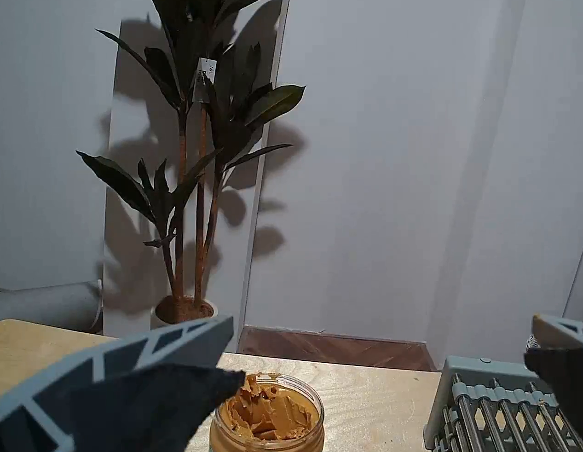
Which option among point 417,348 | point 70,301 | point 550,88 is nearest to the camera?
point 550,88

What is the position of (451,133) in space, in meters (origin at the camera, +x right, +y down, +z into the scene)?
(0.605, -0.358, 1.651)

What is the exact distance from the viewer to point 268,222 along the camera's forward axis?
180.7 centimetres

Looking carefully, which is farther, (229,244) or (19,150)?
(19,150)

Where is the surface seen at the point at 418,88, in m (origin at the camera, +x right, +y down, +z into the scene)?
(0.459, -0.518, 1.608)

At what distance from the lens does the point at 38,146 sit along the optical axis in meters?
1.744

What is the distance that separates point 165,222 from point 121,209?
0.318 metres

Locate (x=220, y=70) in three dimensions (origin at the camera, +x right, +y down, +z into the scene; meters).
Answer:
(-0.220, -0.455, 1.337)

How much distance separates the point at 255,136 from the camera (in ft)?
4.926

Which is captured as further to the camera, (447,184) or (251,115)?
(447,184)

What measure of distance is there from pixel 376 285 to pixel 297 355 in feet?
1.385

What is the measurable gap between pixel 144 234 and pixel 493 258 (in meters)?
1.270

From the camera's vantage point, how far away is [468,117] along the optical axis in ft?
5.341

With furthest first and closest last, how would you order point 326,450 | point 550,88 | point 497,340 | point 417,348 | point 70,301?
point 417,348 > point 497,340 > point 70,301 > point 550,88 > point 326,450

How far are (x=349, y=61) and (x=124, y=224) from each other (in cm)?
97.4

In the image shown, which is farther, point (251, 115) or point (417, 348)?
point (417, 348)

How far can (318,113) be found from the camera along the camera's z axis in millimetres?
1664

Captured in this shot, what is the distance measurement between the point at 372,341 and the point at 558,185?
1016 mm

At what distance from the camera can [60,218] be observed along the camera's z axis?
182.6 centimetres

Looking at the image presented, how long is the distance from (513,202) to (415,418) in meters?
1.347

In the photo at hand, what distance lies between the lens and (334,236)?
1.811 metres

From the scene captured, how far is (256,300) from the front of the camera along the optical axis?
1.916m

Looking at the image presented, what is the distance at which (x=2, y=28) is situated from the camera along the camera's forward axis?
5.309ft
